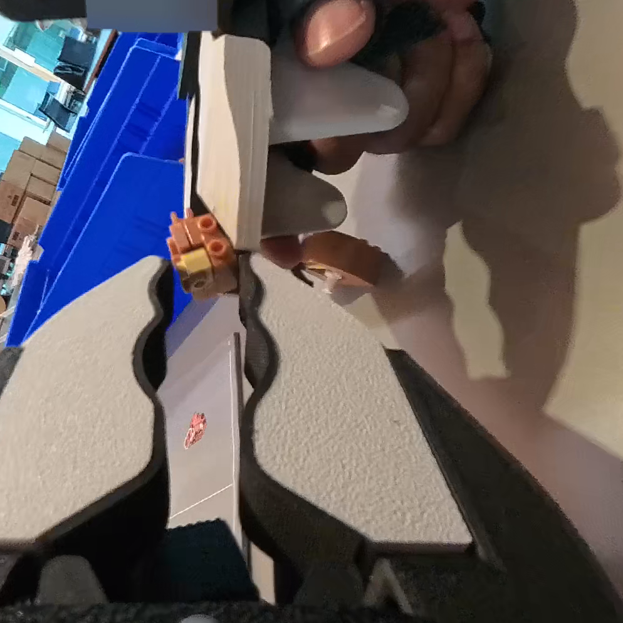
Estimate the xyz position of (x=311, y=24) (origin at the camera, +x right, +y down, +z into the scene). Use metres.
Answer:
(-0.002, -0.079, 0.141)

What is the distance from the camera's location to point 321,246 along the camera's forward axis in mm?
225

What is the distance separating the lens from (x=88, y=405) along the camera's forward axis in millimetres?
76

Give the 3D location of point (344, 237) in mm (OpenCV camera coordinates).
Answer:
(11, -33, 228)

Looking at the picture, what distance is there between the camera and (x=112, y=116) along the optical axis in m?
0.457

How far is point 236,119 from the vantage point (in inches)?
4.95

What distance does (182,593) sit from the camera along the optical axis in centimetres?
21.0

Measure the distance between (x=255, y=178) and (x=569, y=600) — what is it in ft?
0.328

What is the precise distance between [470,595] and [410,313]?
0.157 metres

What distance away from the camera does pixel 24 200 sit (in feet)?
7.981

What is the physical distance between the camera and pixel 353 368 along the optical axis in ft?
0.305

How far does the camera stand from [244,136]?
0.412ft

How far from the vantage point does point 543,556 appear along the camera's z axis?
2.69 inches

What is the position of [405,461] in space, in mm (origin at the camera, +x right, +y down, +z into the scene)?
(12, 21, 77)
